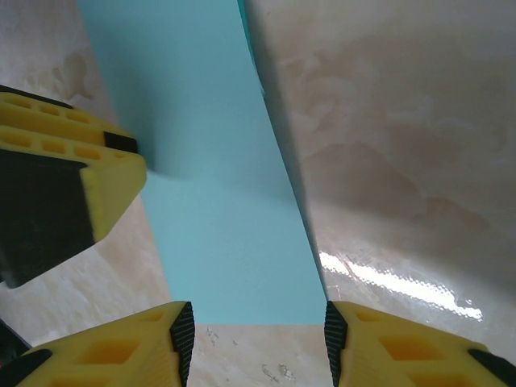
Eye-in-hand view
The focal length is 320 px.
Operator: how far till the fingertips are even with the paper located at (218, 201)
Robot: 69 mm forward.
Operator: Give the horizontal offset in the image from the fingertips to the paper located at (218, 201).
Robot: Maybe 20 mm to the left.
